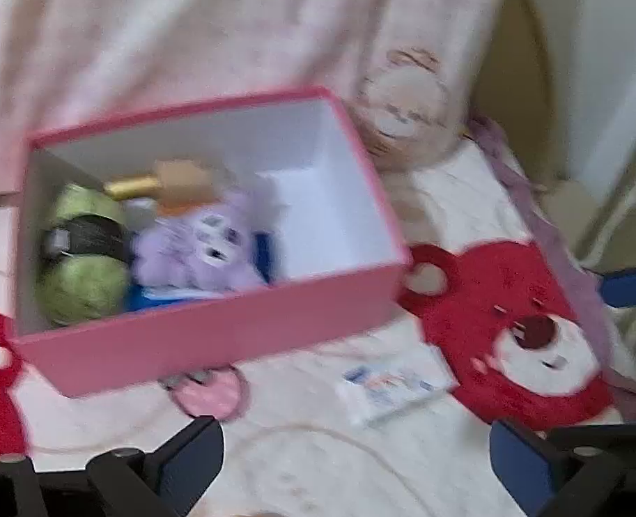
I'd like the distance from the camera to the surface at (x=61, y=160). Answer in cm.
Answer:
The depth is 43.3 centimetres.
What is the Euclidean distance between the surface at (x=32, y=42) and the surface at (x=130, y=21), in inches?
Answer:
About 3.6 inches, straight-line.
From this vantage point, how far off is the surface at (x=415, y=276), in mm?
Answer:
Somewhere near 484 millimetres.
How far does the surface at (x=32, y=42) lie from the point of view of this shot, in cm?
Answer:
37.9 centimetres.
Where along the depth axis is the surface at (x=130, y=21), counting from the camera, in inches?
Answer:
About 16.0 inches.
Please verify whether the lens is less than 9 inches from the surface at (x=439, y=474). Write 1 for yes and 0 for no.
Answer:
0
